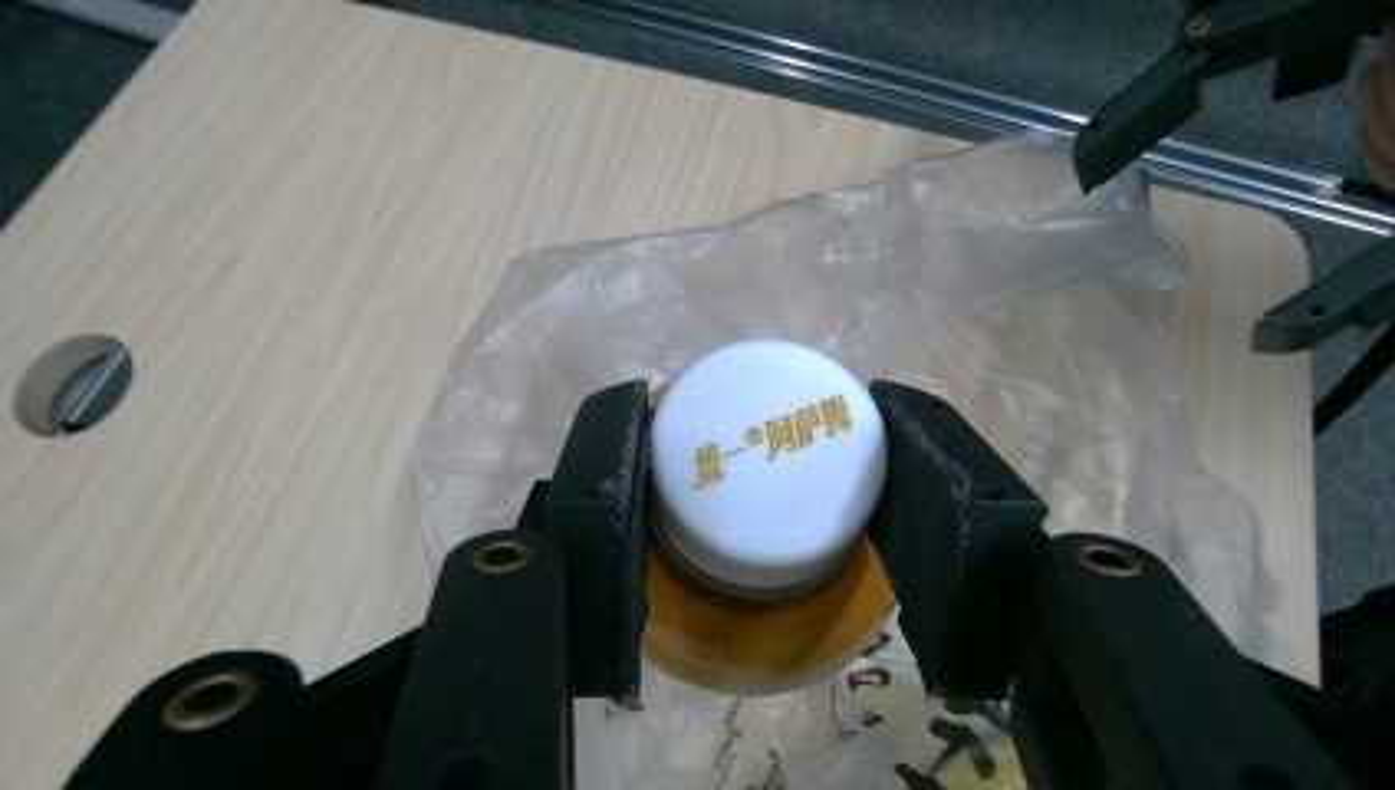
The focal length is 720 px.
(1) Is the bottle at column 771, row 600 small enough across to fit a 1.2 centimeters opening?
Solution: No
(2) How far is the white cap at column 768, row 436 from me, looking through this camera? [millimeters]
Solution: I'd estimate 92 millimeters.
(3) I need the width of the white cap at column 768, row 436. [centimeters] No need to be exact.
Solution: I'd put it at 3 centimeters.
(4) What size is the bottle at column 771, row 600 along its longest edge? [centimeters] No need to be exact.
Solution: I'd guess 5 centimeters.
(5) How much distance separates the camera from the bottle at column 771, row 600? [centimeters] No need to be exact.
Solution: Maybe 10 centimeters.
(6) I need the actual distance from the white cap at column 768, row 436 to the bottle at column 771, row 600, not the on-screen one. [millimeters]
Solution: Estimated: 23 millimeters.
